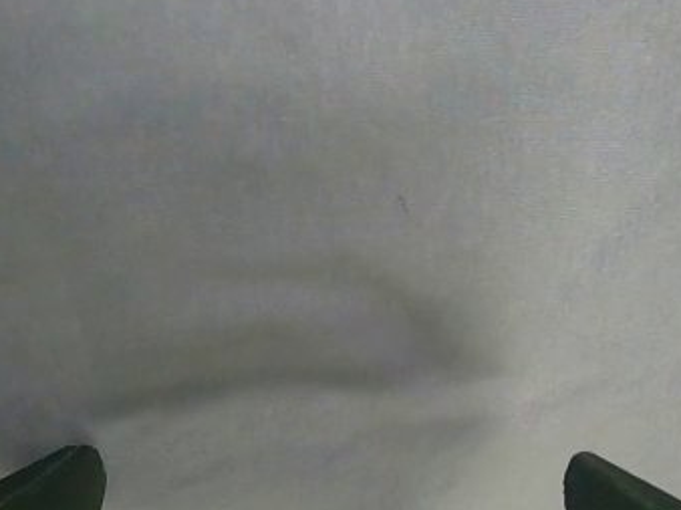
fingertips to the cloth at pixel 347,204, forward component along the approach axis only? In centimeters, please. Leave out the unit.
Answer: 2.5
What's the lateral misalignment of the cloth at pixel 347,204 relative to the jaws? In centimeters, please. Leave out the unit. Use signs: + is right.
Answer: 0.3
